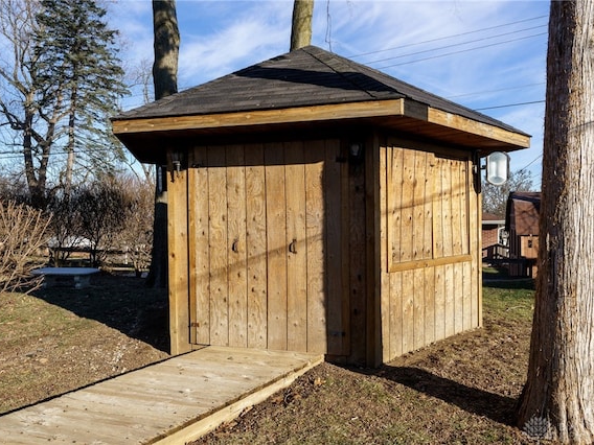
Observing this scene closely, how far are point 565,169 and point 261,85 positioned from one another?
130 inches

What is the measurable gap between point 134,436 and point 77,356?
9.08 feet

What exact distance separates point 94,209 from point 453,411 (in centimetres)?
1168

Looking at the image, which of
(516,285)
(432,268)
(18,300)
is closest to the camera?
(432,268)

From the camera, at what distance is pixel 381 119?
15.2 feet

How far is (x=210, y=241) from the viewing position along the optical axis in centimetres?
550

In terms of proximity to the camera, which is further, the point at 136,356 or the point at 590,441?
the point at 136,356

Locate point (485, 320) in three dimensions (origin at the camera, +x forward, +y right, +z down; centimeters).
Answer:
(725, 269, 140)

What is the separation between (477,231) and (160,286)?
611cm

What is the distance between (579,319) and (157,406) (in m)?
2.93

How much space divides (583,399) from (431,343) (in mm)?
2549

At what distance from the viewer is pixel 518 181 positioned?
3901 cm

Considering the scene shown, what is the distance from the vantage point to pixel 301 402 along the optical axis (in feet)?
13.3

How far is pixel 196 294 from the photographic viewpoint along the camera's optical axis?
219 inches

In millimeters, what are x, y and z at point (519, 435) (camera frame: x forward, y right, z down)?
(3321, 1454, 1391)

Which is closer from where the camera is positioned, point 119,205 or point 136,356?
point 136,356

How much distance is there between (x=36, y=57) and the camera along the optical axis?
69.5 ft

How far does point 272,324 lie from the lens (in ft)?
17.3

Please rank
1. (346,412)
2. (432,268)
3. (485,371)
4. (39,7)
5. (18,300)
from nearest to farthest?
(346,412)
(485,371)
(432,268)
(18,300)
(39,7)

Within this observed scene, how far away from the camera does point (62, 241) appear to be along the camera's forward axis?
1287 centimetres

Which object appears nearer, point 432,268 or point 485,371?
point 485,371

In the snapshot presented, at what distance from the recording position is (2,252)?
611 centimetres

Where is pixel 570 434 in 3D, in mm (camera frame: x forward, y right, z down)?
(3192, 1722, 1333)
